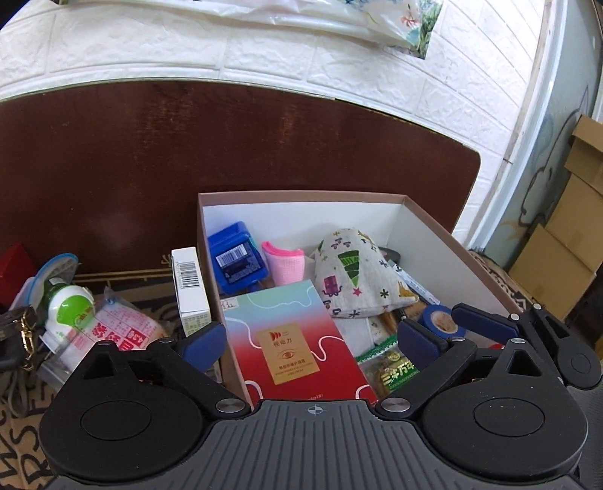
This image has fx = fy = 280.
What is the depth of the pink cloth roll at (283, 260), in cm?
31.0
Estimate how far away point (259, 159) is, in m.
0.291
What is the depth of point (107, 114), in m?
0.187
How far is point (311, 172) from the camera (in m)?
0.329
